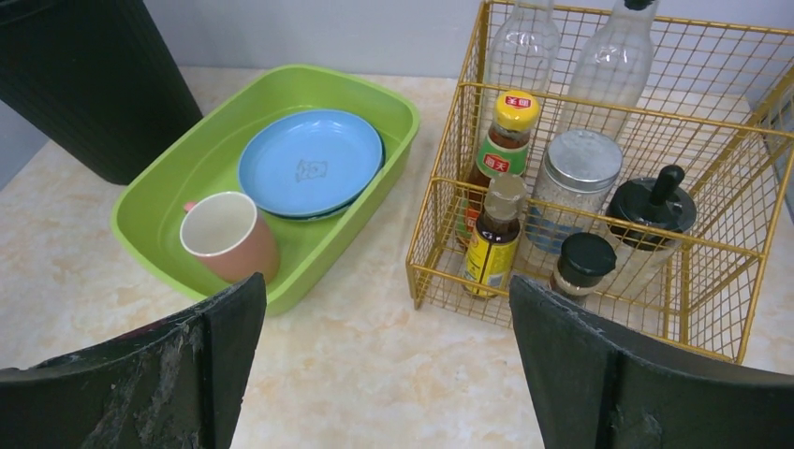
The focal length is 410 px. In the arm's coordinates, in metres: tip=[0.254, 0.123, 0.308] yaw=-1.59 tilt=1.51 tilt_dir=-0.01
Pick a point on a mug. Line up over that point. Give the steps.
Mug: pixel (211, 222)
Where the gripper would land: (425, 433)
Gap right in the picture ≈ -0.227 m
Gap up in the picture ≈ 0.201 m
Picture right, in the arm's axes = (cos(yaw), sin(yaw)) = (cos(-1.59), sin(-1.59)) = (-0.019, -1.000)
Picture up, in the arm's axes = (-sin(yaw), cos(yaw)) = (1.000, -0.019)
Move = gap right × picture right + gap up × picture up = -0.227 × (-0.019, -1.000) + 0.201 × (1.000, -0.019) = (0.205, 0.223) m
Goal = tip + move = (0.254, 0.123) + (0.205, 0.223) = (0.459, 0.346) m
Length of the move = √(0.205² + 0.223²) = 0.303 m
Lined up before moving (within 0.02 m)? 0.303 ≥ 0.02, so no
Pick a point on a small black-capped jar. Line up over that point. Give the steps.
Small black-capped jar: pixel (585, 262)
Where the gripper would land: (425, 433)
Gap right in the picture ≈ 0.135 m
Gap up in the picture ≈ 0.095 m
Picture right, in the arm's axes = (cos(yaw), sin(yaw)) = (cos(-1.59), sin(-1.59)) = (-0.019, -1.000)
Picture up, in the arm's axes = (-sin(yaw), cos(yaw)) = (1.000, -0.019)
Move = gap right × picture right + gap up × picture up = 0.135 × (-0.019, -1.000) + 0.095 × (1.000, -0.019) = (0.092, -0.137) m
Goal = tip + move = (0.254, 0.123) + (0.092, -0.137) = (0.346, -0.014) m
Length of the move = √(0.092² + (-0.137)²) = 0.165 m
Lined up before moving (within 0.02 m)? 0.165 ≥ 0.02, so no
